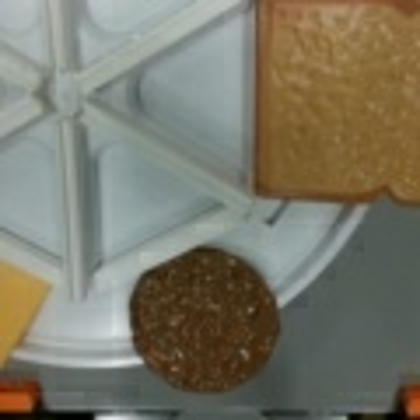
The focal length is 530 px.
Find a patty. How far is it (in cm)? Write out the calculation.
Pixel: (204, 320)
Edges: (144, 361), (261, 283)
Span in the image = sqrt((261 - 144)**2 + (361 - 283)**2) = 141 px
Real span ~ 7.0 cm
Distance = focal length * real span / span in the image = 530 * 7.0 / 141 = 26.3 cm
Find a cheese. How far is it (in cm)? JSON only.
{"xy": [22, 295], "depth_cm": 25.3}
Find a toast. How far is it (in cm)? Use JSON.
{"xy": [337, 82], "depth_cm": 20.3}
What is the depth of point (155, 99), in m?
0.223
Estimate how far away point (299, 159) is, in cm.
21.6
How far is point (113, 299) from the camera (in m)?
0.261
